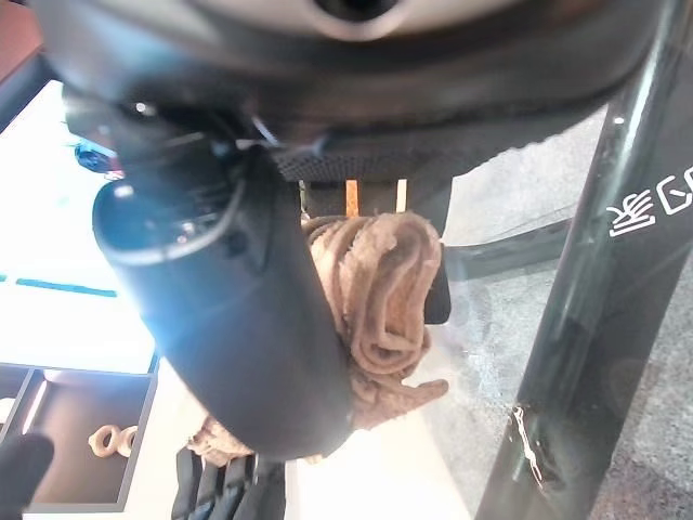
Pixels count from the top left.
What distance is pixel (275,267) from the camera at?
Roughly 58 mm
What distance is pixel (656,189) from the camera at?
Roughly 180 mm
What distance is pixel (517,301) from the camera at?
Roughly 652 mm
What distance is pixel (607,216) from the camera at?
Roughly 202 mm
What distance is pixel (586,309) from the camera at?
Roughly 213 mm
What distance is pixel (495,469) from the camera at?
Roughly 262 mm
